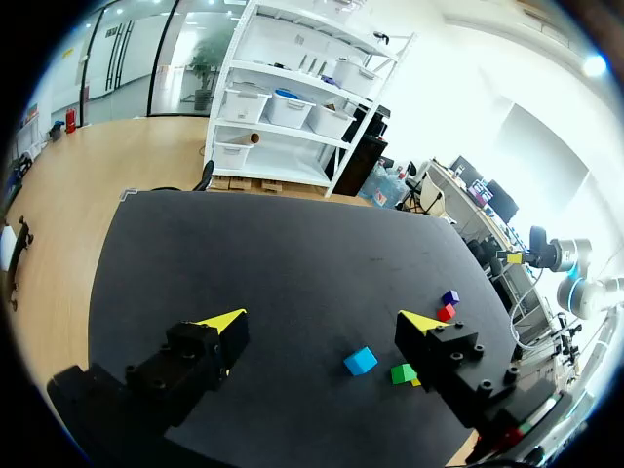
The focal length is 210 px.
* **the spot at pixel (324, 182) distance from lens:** 1.82m
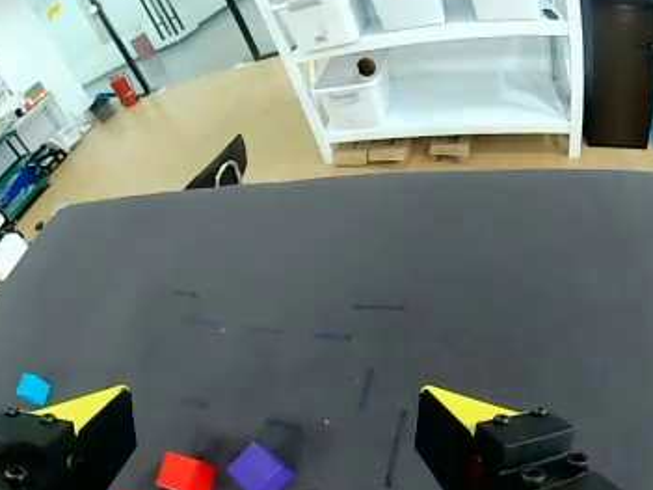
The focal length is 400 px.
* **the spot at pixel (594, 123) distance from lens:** 1.29m
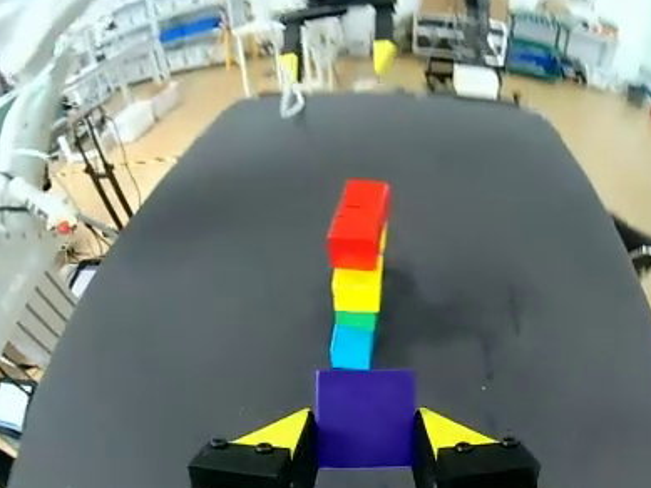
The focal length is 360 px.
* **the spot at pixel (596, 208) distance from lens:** 0.39m
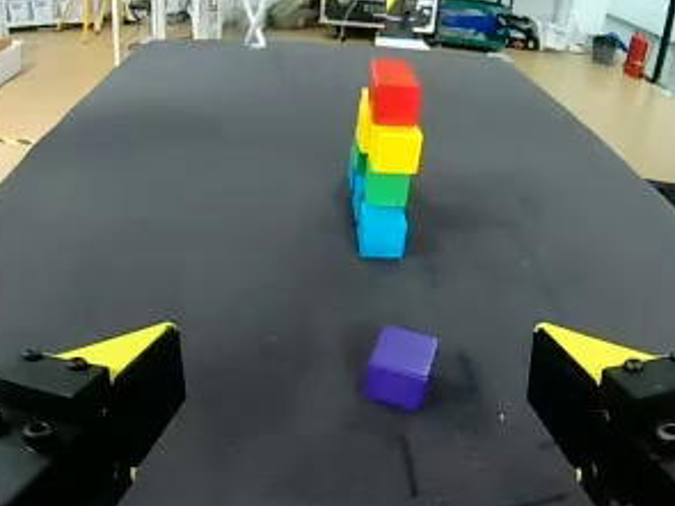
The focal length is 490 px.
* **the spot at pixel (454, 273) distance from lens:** 0.33m
